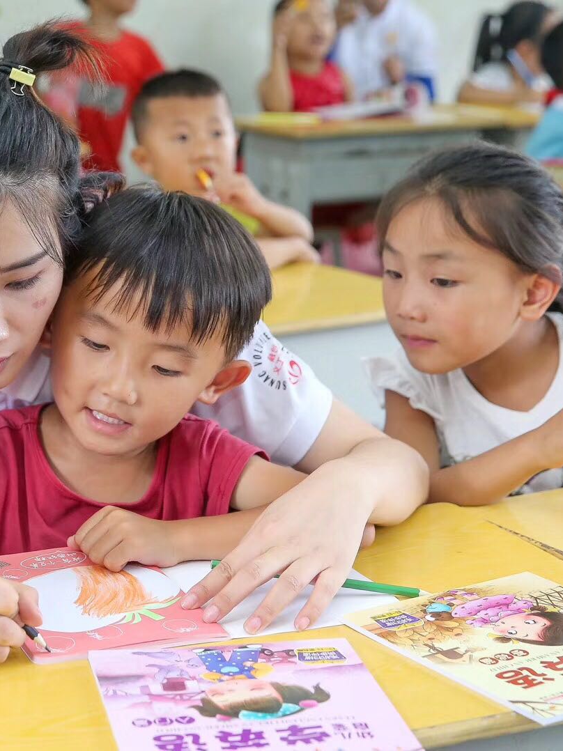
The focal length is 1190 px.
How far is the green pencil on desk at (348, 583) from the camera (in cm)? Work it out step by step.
Edge pixels: (211, 562), (422, 594)
Actual size ≈ 19.3 cm
Size in the image = √((422 − 211)² + (594 − 562)²) = 213 px
Distance from the camera = focal length × actual size / size in the image = 1190 × 19.3 / 213 = 107.8 cm
